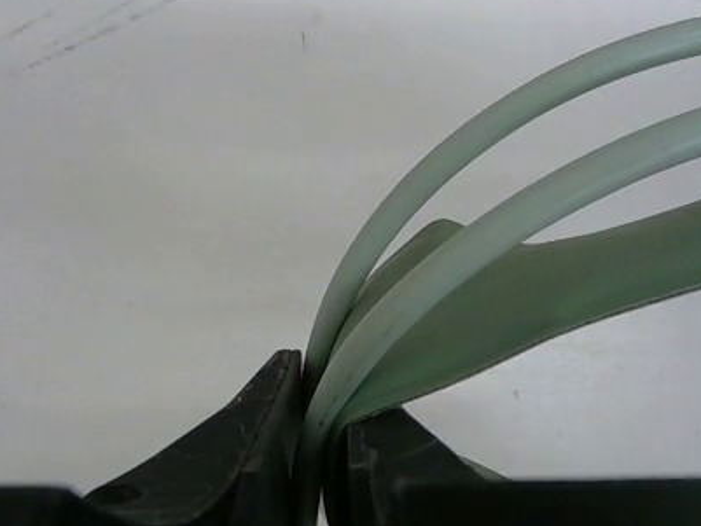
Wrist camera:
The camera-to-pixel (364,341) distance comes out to 11.4 cm.
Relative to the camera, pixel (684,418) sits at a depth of 47.9 cm.
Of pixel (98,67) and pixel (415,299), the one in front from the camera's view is pixel (415,299).
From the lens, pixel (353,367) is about 11.5 cm away.
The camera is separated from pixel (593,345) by 48.8 cm.
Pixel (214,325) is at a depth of 47.6 cm.
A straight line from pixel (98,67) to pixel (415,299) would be 47.5 cm long.
